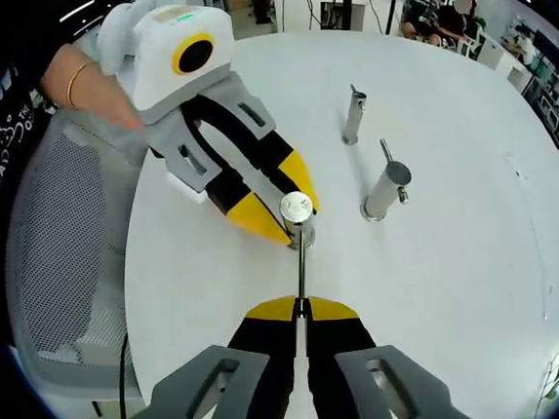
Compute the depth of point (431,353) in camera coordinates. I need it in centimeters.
~11.3 cm
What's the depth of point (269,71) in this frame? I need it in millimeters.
~288 mm
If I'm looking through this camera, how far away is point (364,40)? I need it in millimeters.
~333 mm
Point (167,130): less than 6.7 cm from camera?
no
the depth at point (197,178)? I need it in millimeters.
~120 mm
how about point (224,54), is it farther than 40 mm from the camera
yes
